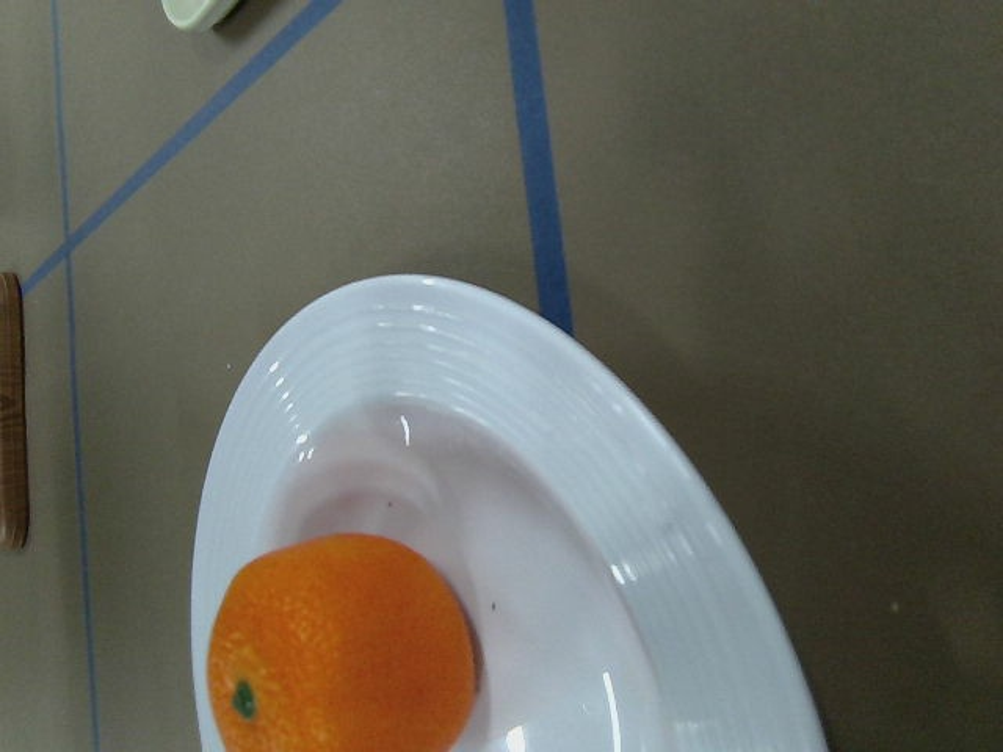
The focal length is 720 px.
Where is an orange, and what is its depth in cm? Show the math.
Pixel: (342, 646)
Edges: (210, 643), (470, 643)
Apparent size = 470 - 210 = 260 px
True size: about 6.3 cm
Depth = focal length * true size / apparent size = 720 * 6.3 / 260 = 17.4 cm
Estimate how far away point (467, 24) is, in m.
0.206
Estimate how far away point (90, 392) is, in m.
0.444
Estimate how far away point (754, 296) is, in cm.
14.7
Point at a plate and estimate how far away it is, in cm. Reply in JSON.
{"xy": [416, 411], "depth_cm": 18.1}
